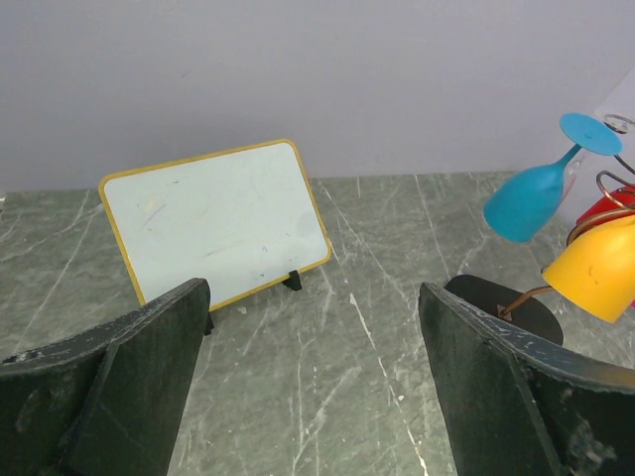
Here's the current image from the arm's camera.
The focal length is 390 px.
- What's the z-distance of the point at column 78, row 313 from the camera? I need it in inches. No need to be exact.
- 20 in
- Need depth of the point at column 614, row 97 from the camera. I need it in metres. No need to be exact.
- 0.83 m
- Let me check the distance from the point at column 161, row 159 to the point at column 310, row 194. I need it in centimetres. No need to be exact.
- 26 cm
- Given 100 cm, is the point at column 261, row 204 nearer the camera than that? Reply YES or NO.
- YES
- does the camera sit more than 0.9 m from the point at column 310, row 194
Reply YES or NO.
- NO
